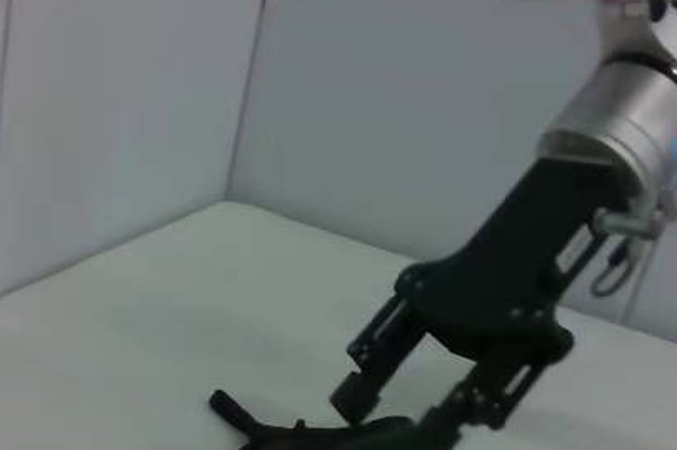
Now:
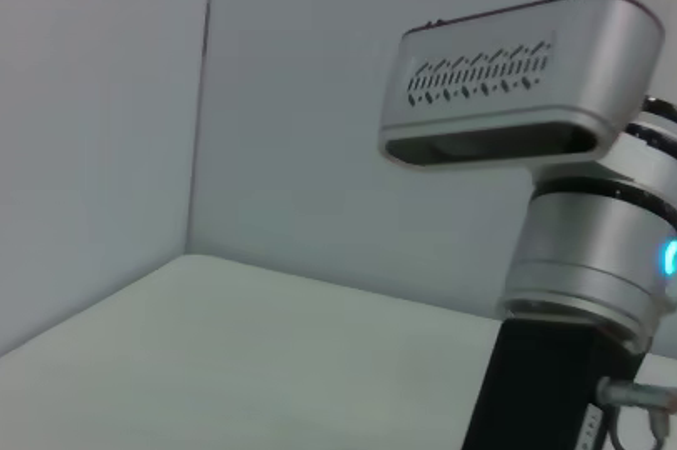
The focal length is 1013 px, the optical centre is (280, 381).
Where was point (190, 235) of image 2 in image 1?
[230, 186]
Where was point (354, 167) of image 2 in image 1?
[400, 130]
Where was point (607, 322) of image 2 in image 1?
moved
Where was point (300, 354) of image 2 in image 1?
[330, 309]
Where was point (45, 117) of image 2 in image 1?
[106, 49]
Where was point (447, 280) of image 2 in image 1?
hidden
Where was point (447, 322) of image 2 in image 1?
hidden
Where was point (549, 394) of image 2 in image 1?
moved
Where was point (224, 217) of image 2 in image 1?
[266, 168]
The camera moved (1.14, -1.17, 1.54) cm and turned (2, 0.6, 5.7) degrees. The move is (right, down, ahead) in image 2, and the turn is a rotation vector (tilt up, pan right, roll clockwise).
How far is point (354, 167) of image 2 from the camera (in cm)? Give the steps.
In image 1: (400, 130)
Lens distortion: small
Corrected for the turn = (400, 130) rotated by (-2, -0.6, -5.7) degrees = (365, 157)
Shift in x = 365 - 354 = 11 px
Pixels from centre = 365 - 280 = 85 px
Depth = (focal length * move right - pixels from centre * move ahead) / shift = (1013 * 1.14 - 85 * 1.54) / 11 = (1154.82 - 130.9) / 11 = 1023.92 / 11 = 93.1 cm
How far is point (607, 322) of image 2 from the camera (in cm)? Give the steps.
In image 1: it moved, so can't triangulate
Depth by eye ~ 35.4 cm
